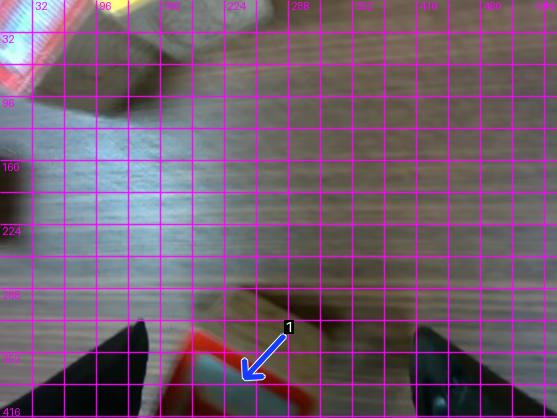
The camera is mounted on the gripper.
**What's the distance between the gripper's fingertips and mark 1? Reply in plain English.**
From the end effector fingertips to mark 1 it is 0.020 meters.

